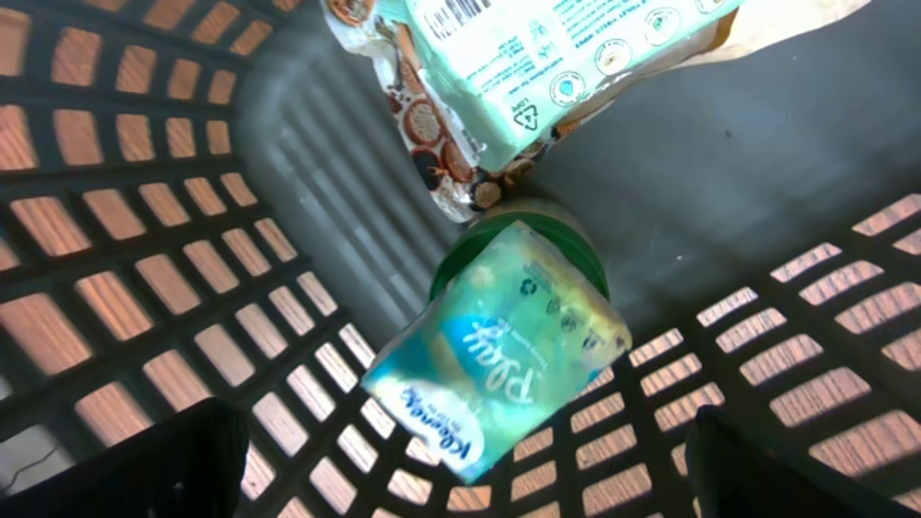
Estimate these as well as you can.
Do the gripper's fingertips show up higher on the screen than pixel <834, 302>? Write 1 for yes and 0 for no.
0.

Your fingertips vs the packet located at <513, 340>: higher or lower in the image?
In the image, the fingertips appear lower than the packet located at <513, 340>.

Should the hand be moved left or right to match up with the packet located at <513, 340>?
The answer is right.

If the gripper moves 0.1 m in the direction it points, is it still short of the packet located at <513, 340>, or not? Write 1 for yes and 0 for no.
0

